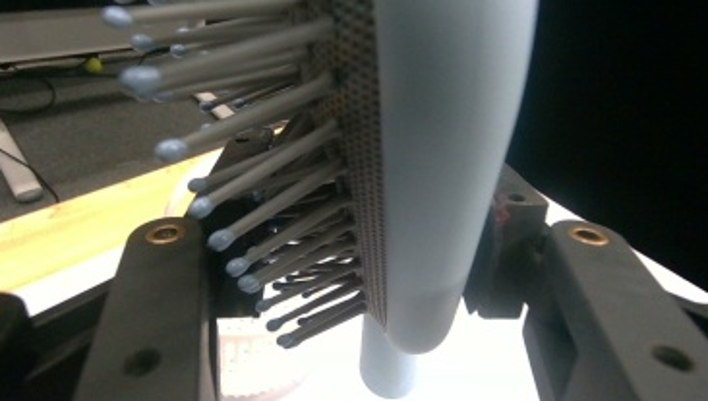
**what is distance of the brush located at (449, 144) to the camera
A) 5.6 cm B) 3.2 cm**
A

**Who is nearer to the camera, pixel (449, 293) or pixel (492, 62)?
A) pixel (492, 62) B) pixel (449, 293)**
A

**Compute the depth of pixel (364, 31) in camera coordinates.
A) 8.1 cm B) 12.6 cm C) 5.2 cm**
C

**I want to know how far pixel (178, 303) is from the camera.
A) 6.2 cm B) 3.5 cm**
A

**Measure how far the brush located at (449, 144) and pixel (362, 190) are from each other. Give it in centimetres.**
1.8 cm

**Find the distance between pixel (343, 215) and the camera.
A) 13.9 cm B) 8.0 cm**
B

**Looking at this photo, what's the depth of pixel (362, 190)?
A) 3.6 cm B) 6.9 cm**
B

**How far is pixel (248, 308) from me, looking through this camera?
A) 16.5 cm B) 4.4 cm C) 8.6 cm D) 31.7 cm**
C

